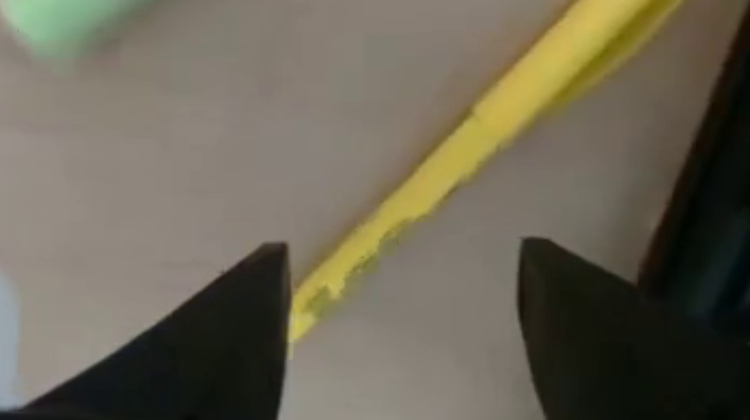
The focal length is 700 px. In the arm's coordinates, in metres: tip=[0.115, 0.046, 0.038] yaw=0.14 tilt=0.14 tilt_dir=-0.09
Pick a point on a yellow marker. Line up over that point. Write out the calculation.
Yellow marker: pixel (511, 115)
Spot straight below the gripper: (354, 155)
Gap right in the picture ~ 0.033 m
Gap up in the picture ~ 0.010 m
Picture right, in the arm's axes = (cos(yaw), sin(yaw)) = (cos(0.14), sin(0.14)) = (0.990, 0.140)
Picture up, in the arm's axes = (-sin(yaw), cos(yaw)) = (-0.140, 0.990)
Move = gap right * picture right + gap up * picture up = 0.033 * (0.990, 0.140) + 0.010 * (-0.140, 0.990) = (0.031, 0.015) m
New position = tip + move = (0.115, 0.046) + (0.031, 0.015) = (0.146, 0.061) m
Length of the move = sqrt(0.031**2 + 0.015**2) = 0.034 m
Lined up before moving (within 0.02 m)? 0.034 >= 0.02, so no
